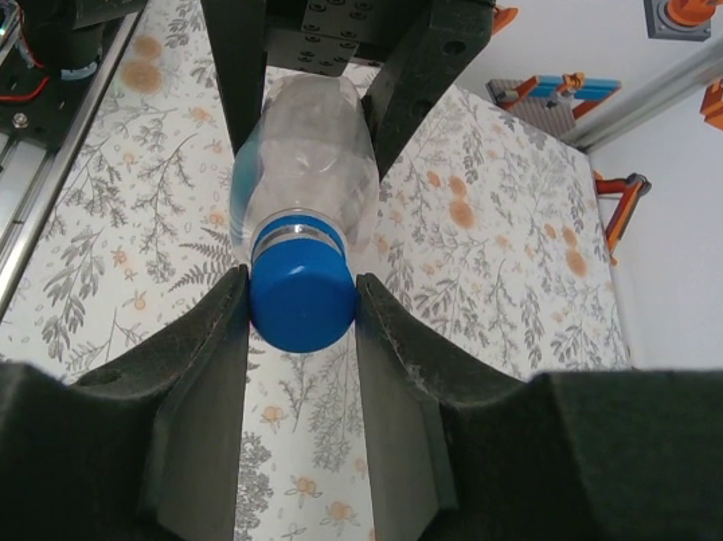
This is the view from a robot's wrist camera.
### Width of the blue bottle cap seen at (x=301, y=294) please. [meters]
Approximately 0.027 meters

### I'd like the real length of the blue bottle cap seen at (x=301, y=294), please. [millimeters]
Approximately 41 millimeters

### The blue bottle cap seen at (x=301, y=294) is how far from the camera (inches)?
Approximately 5.4 inches

